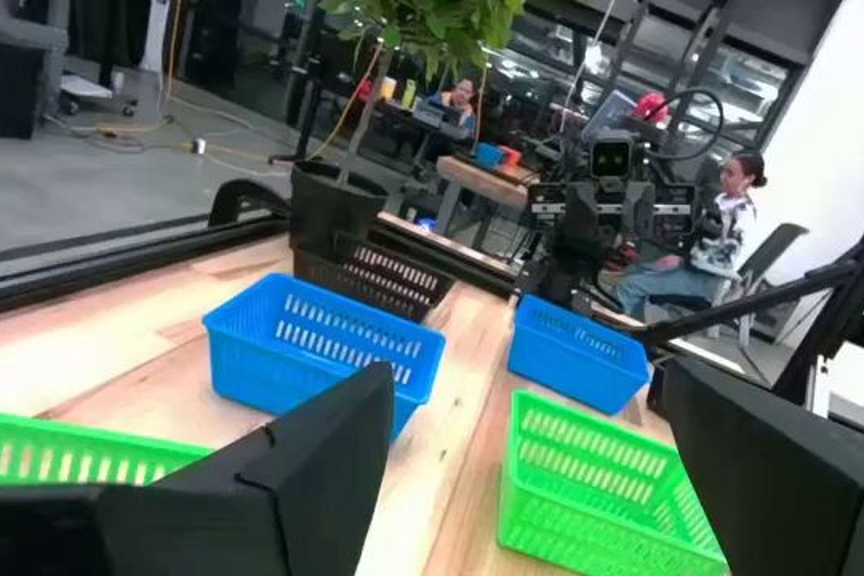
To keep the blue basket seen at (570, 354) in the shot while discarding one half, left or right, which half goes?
left
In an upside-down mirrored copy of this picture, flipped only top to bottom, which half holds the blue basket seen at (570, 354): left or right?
right
